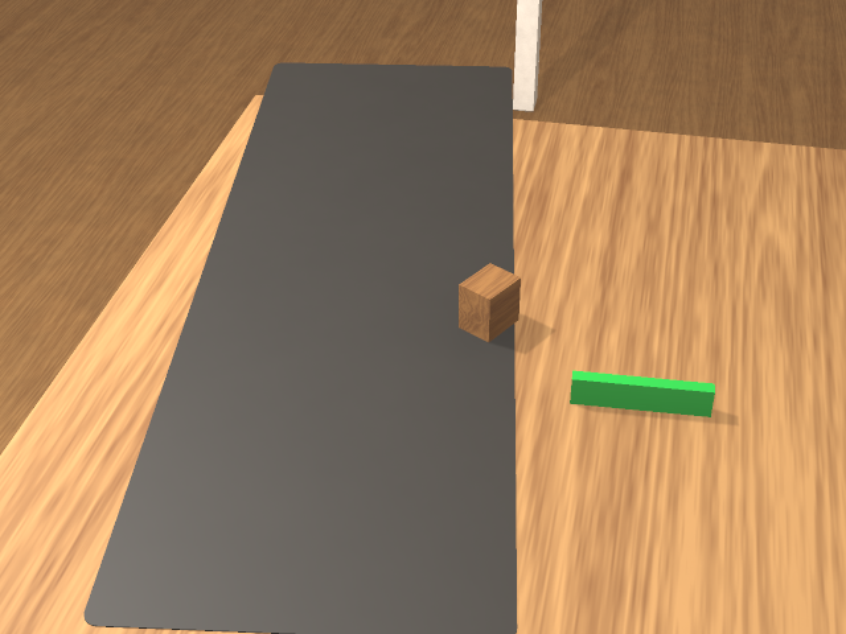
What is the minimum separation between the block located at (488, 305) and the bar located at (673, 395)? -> about 2.9 inches
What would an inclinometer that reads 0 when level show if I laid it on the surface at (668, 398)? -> about 90°
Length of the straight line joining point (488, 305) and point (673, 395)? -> about 5.4 inches
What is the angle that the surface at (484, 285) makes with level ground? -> about 0°
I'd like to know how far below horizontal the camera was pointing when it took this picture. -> about 37°
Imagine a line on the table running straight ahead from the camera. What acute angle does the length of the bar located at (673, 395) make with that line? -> about 81°
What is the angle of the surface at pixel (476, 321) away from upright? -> about 0°
